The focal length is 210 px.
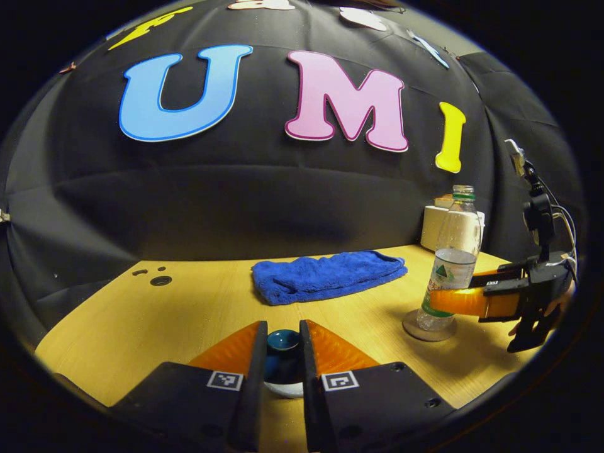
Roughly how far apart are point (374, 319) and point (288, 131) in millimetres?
444

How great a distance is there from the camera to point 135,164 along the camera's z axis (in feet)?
1.060

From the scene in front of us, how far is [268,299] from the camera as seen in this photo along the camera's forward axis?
324mm

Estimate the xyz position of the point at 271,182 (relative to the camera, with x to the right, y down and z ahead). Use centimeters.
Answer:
(-6.8, -11.5, 44.3)

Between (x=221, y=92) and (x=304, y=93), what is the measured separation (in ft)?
0.611

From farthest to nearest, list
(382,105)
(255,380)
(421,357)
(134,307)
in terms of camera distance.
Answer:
(382,105)
(134,307)
(421,357)
(255,380)

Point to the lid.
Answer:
(282, 345)

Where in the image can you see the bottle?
[453,252]

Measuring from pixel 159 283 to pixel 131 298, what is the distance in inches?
3.46

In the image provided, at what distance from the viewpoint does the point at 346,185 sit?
0.491 m

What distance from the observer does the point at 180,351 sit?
180 mm

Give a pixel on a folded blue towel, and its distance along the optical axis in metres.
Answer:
[326, 283], 0.356 metres

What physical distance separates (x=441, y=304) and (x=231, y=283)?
38.9cm

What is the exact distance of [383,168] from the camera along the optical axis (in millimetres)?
494

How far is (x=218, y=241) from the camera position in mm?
479

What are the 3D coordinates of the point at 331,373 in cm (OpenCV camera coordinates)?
(1.7, 7.7, 7.0)

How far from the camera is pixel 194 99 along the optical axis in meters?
0.306

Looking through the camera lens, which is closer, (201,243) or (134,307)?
(134,307)

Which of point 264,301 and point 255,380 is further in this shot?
point 264,301

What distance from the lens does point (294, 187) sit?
0.462m
